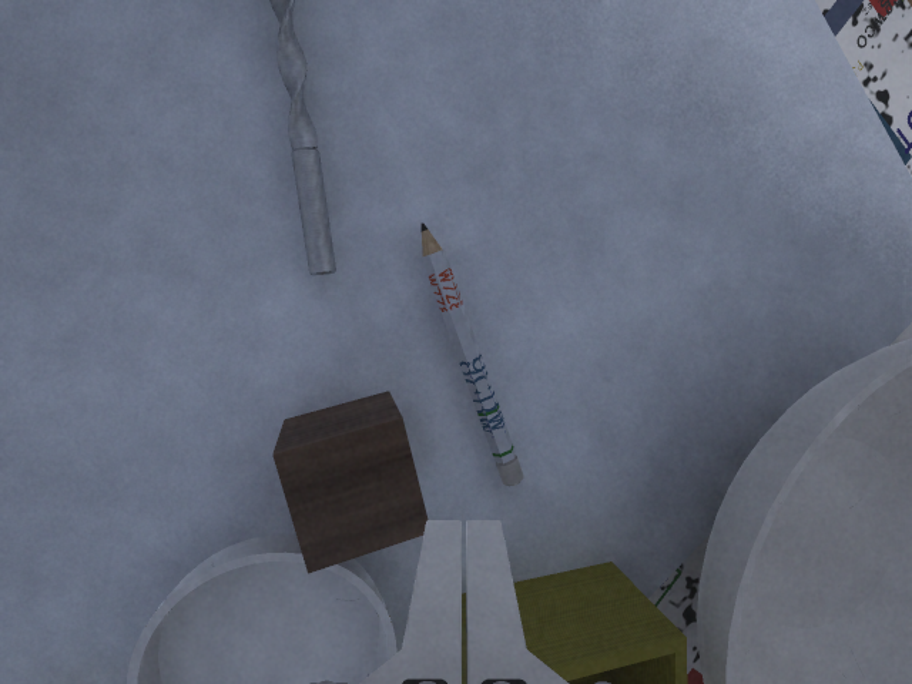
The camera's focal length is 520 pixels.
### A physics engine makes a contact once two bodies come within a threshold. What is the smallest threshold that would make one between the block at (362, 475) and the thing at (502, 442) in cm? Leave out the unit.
3

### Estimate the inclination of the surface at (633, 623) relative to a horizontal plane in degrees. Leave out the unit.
90

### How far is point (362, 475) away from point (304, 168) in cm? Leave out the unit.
10

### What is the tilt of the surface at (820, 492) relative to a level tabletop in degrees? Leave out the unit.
0

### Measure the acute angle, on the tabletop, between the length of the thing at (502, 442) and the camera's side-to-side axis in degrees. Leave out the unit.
70

